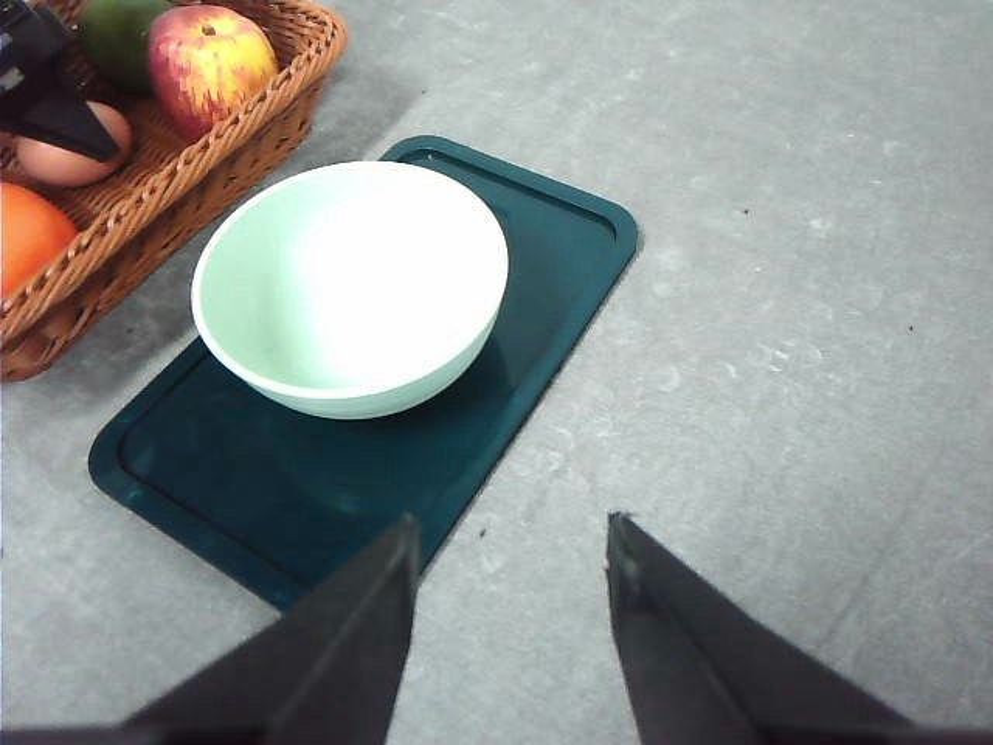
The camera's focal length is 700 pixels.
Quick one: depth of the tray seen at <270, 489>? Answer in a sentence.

The tray seen at <270, 489> lies at roughly 12 inches from the camera.

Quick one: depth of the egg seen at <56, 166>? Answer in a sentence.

The egg seen at <56, 166> lies at roughly 15 inches from the camera.

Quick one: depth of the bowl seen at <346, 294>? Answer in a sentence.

The bowl seen at <346, 294> lies at roughly 14 inches from the camera.

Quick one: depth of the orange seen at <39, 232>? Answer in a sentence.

The orange seen at <39, 232> lies at roughly 13 inches from the camera.

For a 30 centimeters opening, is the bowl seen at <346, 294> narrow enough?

Yes.

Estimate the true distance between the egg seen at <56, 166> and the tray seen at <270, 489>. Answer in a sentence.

The tray seen at <270, 489> lies at a distance from the egg seen at <56, 166> of about 9 inches.

